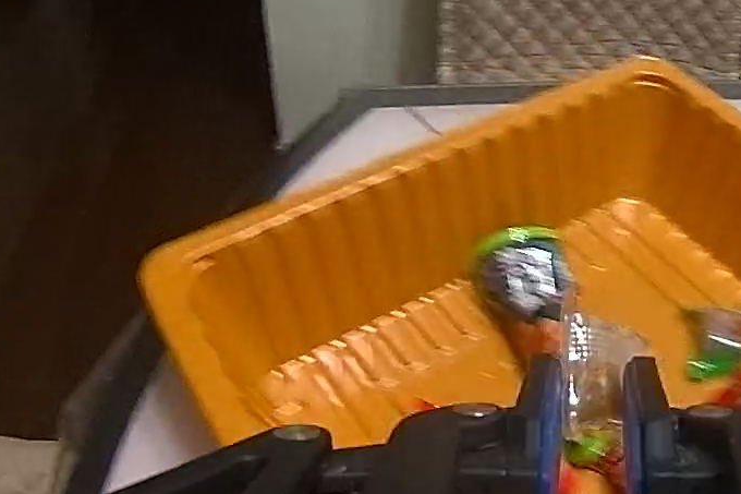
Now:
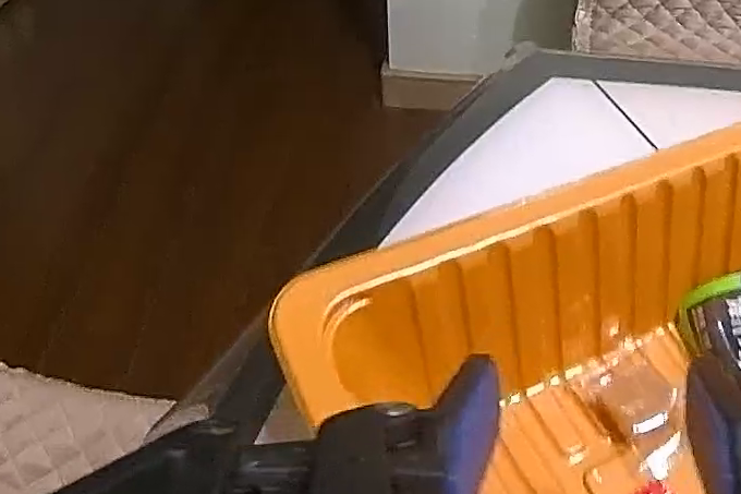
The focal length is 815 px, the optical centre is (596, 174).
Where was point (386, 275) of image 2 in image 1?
[220, 241]
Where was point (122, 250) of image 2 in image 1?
[50, 334]
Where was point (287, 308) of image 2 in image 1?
[149, 275]
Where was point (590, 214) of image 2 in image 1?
[372, 189]
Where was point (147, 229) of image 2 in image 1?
[71, 313]
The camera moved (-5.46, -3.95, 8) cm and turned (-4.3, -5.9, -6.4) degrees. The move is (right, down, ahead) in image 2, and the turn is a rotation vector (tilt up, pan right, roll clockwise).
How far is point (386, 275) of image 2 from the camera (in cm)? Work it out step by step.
Same point in image 1: (220, 241)
Lens distortion: too large to triangulate
Depth ≈ 22.1 cm
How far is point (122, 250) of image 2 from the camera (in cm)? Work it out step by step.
Same point in image 1: (50, 334)
Lens distortion: too large to triangulate
Depth ≈ 115.0 cm
